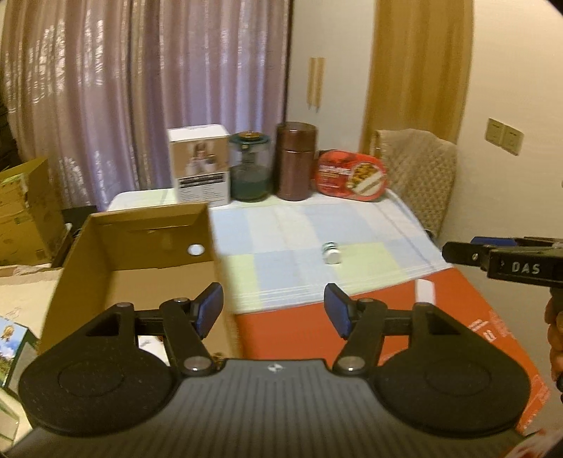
How far is the point at (62, 184) from where the picture was taken (centimetres)? Roughly is fine. Spell it out.
one hundred thirty centimetres
From where this photo was taken, how far away is the point at (245, 387) (centimetres)? Roughly is fine. Spell it out.
five centimetres
Does the point at (170, 91) fall at a range of less than 240 centimetres from the camera?
yes
Can you see whether the point at (148, 138) or the point at (380, 292) is farther from the camera?
the point at (148, 138)
Does the camera see the point at (431, 93) at a greater distance than the point at (132, 113)?
no
How far is the point at (170, 91) to the point at (132, 113) (centimetres)? Roughly is fine. Spell it out.
twenty-five centimetres
